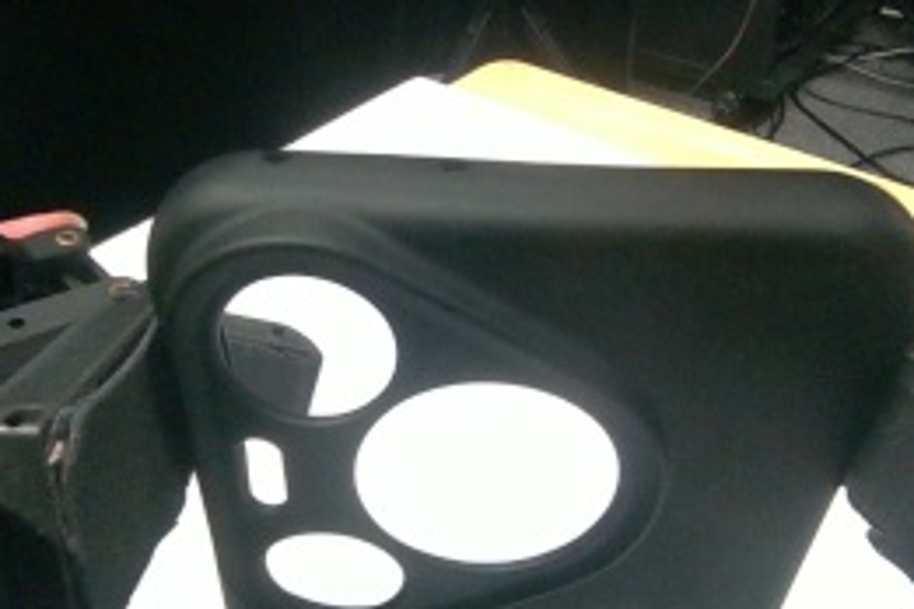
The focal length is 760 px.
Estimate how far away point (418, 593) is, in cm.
9.2
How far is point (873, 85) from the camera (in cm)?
172.3
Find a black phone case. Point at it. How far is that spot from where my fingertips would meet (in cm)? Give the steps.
Where the fingertips would meet: at (489, 332), depth ≈ 11.2 cm
Black phone case: at (691, 299), depth ≈ 7.3 cm
Ahead = object depth − fingertip depth = 7.3 − 11.2 = -3.9 cm
Right of the fingertips ≈ 1.6 cm
Down from the fingertips ≈ -0.6 cm
Straight-line distance = √(ahead² + right² + down²) = √((-3.9)² + 1.6² + (-0.6)²) = 4.3 cm
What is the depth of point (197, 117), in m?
1.228
